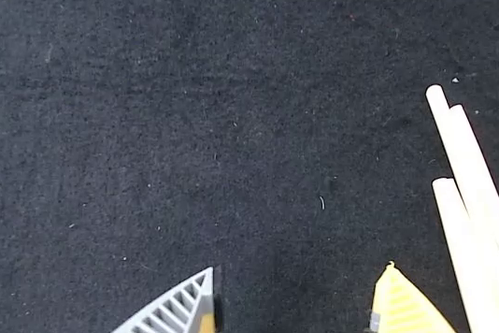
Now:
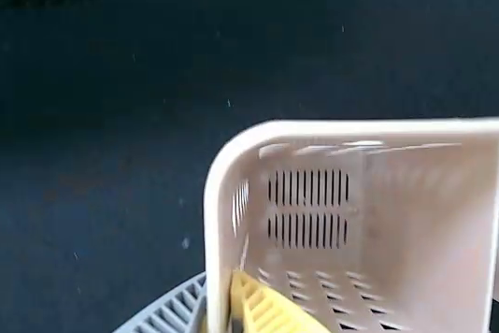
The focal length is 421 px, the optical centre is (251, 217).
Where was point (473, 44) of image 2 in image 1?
out of view
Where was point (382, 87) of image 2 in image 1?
out of view
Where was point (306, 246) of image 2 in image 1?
out of view
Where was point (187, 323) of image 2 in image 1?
on the gripper
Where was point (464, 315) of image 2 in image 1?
out of view
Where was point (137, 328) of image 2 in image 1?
on the gripper
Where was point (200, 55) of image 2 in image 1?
out of view
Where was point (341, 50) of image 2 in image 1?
out of view
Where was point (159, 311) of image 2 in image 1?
on the gripper
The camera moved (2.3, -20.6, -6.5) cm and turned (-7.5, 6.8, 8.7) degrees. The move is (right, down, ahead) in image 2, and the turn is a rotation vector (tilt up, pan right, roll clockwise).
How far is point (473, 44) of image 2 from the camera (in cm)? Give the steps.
In image 1: out of view, so can't triangulate
Depth by eye ≈ 27.1 cm
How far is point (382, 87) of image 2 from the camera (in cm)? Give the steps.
In image 1: out of view, so can't triangulate
Depth by eye ≈ 26.7 cm
